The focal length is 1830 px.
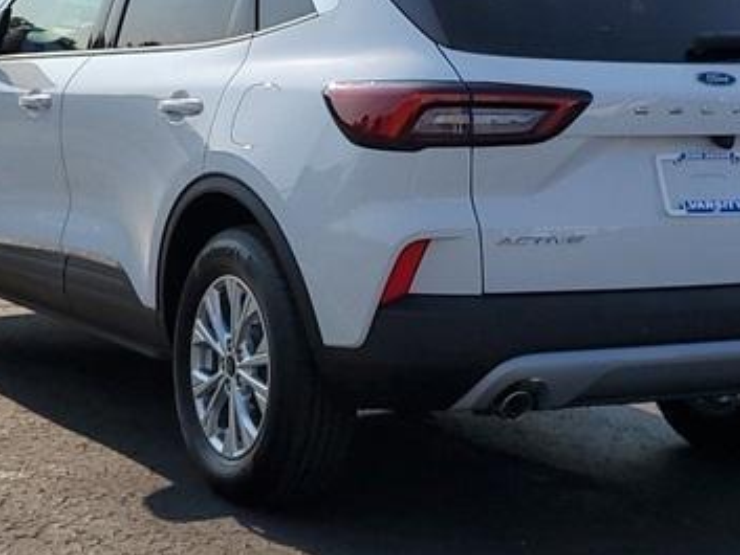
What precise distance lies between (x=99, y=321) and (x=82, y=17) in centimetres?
109

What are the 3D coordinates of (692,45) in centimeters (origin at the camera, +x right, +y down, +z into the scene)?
(88, -63, 496)

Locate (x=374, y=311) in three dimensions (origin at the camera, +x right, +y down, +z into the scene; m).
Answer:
(0.01, 0.08, 4.62)

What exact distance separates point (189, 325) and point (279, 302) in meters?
0.59

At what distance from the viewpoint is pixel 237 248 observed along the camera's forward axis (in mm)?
5076

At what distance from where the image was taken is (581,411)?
6624 mm

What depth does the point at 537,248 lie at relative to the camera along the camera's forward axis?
4.64 metres

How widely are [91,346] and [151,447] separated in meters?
1.68

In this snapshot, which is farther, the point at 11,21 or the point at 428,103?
the point at 11,21

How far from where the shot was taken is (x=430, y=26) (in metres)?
4.76

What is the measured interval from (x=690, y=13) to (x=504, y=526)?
1532mm

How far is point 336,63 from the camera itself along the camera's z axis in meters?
4.86

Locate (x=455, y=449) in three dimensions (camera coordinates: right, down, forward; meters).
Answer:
(0.28, 0.56, 6.06)

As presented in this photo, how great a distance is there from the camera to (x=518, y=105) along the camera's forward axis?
461 cm

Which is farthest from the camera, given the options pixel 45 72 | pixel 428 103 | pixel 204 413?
pixel 45 72

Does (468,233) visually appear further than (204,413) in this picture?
No

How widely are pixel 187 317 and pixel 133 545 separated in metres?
0.78

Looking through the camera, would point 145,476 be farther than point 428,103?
Yes

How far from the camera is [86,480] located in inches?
218

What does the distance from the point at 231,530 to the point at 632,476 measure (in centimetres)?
141

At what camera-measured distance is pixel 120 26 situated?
19.8 feet

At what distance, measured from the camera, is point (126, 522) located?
5.12m

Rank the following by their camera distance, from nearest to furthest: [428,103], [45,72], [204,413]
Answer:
[428,103]
[204,413]
[45,72]
